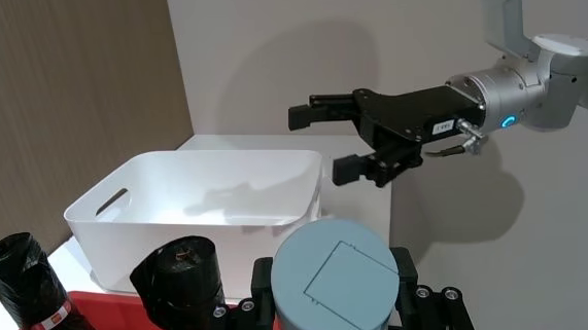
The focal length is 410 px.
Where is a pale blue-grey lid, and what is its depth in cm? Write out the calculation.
Pixel: (331, 282)
Endpoints: (272, 289), (398, 280)
Apparent size = sqrt((398 - 272)**2 + (289 - 280)**2) = 126 px
Actual size ~ 4.9 cm
Distance = focal length * actual size / apparent size = 410 * 4.9 / 126 = 15.9 cm
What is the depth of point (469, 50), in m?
0.833
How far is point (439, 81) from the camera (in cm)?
86.7
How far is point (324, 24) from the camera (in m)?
0.855
